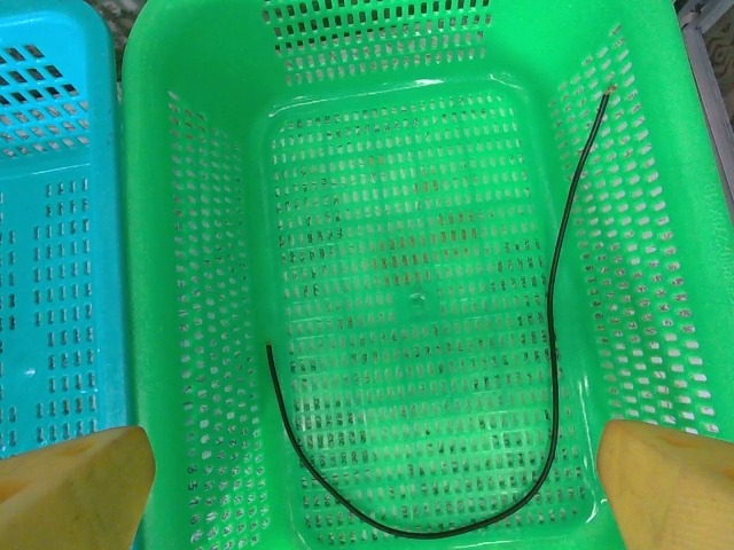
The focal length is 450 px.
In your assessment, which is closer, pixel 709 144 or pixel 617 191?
pixel 709 144

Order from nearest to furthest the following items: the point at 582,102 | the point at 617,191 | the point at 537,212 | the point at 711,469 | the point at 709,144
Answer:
the point at 711,469 < the point at 709,144 < the point at 617,191 < the point at 582,102 < the point at 537,212

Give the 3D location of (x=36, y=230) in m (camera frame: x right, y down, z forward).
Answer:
(-0.236, -0.031, 0.312)

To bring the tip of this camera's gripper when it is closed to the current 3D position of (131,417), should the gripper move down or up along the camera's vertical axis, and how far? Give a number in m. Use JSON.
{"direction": "down", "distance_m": 0.025}

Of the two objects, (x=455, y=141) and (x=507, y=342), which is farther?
(x=455, y=141)

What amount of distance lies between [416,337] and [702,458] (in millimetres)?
213

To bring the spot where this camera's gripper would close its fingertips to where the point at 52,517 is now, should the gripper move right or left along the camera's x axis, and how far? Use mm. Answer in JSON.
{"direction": "left", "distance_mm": 49}

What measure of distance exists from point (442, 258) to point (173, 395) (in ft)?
0.572

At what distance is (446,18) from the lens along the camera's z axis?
26.9cm

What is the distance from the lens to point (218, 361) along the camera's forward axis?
0.787ft

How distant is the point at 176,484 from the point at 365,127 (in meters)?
0.237

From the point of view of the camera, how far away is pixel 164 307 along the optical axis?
20.5cm

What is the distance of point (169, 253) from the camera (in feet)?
0.696

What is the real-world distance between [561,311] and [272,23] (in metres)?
0.244

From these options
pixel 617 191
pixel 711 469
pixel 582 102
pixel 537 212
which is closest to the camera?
pixel 711 469

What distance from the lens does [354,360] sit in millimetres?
285

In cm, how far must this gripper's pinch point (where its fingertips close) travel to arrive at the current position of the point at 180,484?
14.3

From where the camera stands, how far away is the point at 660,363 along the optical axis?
0.220 meters

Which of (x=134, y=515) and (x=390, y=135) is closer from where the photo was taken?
(x=134, y=515)

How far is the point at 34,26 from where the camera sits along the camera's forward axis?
0.223m

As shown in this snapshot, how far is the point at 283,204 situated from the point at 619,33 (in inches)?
8.40

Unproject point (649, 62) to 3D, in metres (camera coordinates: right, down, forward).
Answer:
(0.132, -0.100, 0.209)

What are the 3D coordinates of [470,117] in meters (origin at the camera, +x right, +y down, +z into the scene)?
(0.068, -0.106, 0.302)

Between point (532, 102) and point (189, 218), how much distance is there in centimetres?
22.8

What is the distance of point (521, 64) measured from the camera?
11.41 inches

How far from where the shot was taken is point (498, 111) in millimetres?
301

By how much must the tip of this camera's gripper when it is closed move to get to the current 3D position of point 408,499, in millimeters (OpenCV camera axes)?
(22, 101, 177)
